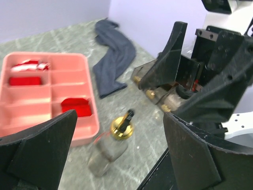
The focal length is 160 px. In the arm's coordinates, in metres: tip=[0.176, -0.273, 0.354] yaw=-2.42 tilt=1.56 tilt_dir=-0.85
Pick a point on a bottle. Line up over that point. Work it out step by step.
Bottle: pixel (114, 146)
Going straight down, the gripper lands at: (86, 180)
Gap right in the picture ~ 0.025 m
Gap up in the picture ~ 0.019 m
Picture right, in the arm's axes = (cos(yaw), sin(yaw)) = (cos(-2.42), sin(-2.42)) = (-0.751, -0.661)
Picture up, in the arm's axes = (-sin(yaw), cos(yaw)) = (0.661, -0.751)
Move = gap right * picture right + gap up * picture up = 0.025 * (-0.751, -0.661) + 0.019 * (0.661, -0.751) = (-0.006, -0.031) m
New position = tip + move = (0.176, -0.273) + (-0.006, -0.031) = (0.170, -0.304) m
Distance to move = sqrt((-0.006)**2 + (-0.031)**2) = 0.032 m
Already lined up (within 0.02 m)? 0.032 >= 0.02, so no
